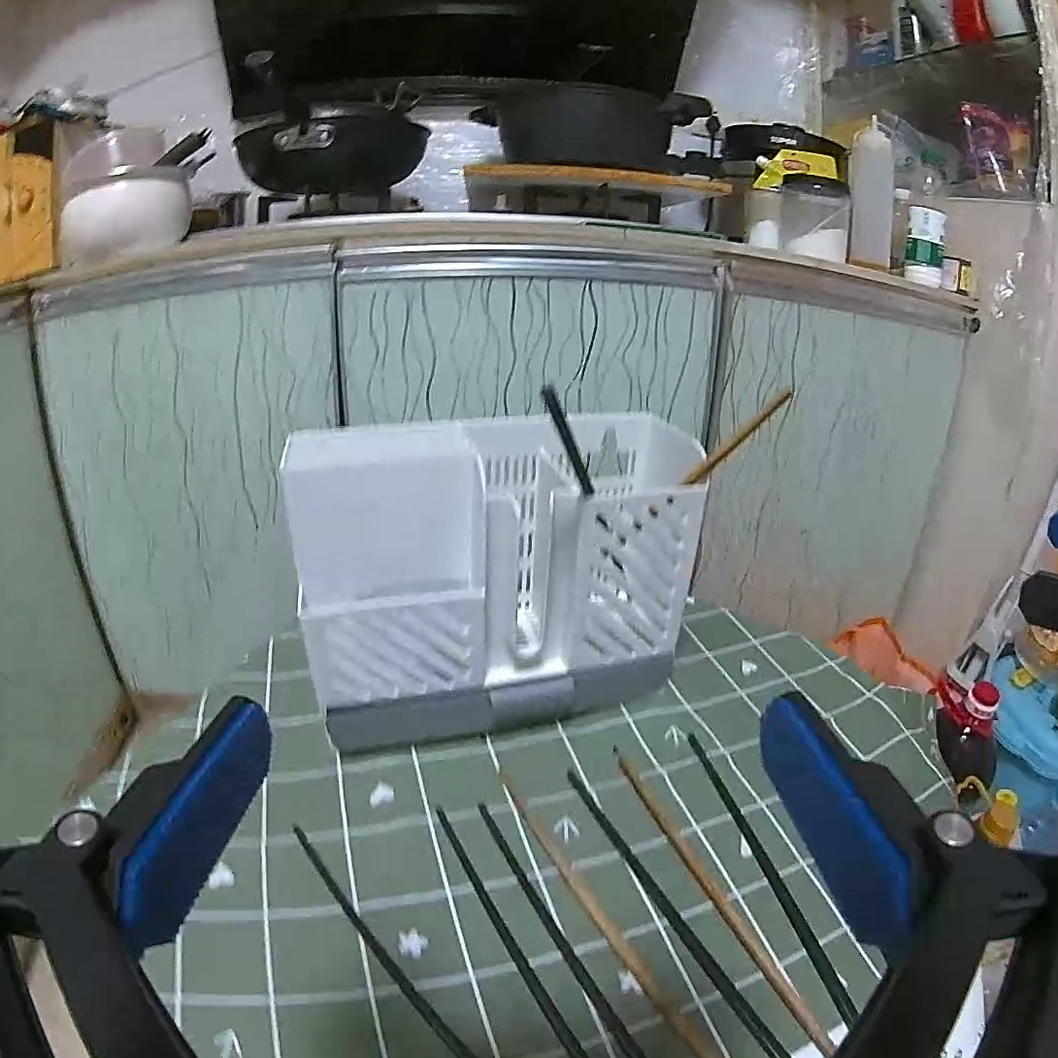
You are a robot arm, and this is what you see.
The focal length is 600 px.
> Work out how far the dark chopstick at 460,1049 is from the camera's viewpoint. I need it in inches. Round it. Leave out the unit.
7
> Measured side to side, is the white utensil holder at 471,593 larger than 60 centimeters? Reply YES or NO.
NO
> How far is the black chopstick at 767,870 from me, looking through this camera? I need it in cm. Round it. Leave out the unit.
27
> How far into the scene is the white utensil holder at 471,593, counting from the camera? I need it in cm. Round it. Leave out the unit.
33
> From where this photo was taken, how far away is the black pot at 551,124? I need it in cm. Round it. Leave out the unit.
74
